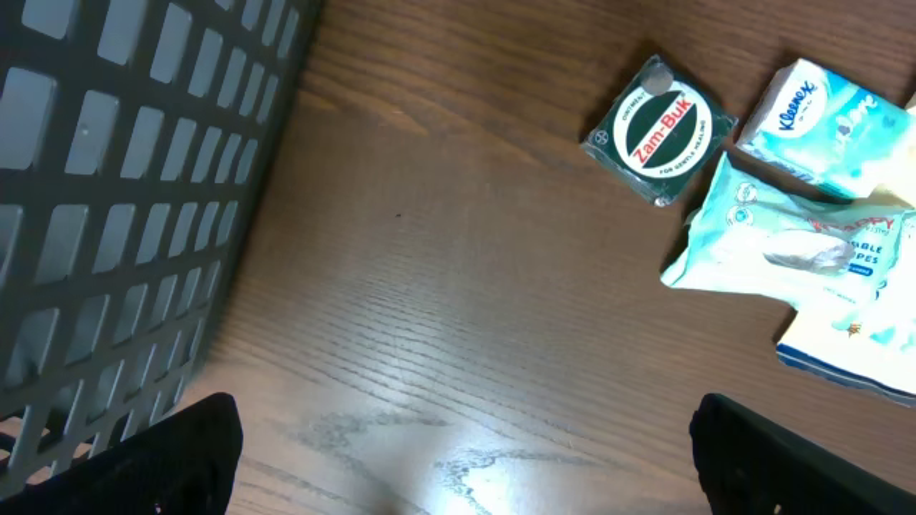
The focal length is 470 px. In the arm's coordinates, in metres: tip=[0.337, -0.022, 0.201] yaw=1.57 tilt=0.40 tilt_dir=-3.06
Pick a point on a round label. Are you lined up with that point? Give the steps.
Round label: pixel (663, 123)
Where the gripper would land: (471, 290)
Offset right in the picture ≈ 0.109 m
Offset up in the picture ≈ 0.101 m
Picture right, in the arm's axes = (cos(yaw), sin(yaw)) = (cos(1.57), sin(1.57)) = (0.001, 1.000)
Picture up, in the arm's axes = (-sin(yaw), cos(yaw)) = (-1.000, 0.001)
Move = offset right * picture right + offset up * picture up = 0.109 * (0.001, 1.000) + 0.101 * (-1.000, 0.001) = (-0.101, 0.109) m
New position = tip + move = (0.337, -0.022) + (-0.101, 0.109) = (0.236, 0.087) m
Length of the move = sqrt((-0.101)^2 + 0.109^2) = 0.149 m
Lined up (within 0.02 m)? 0.149 >= 0.02, so no
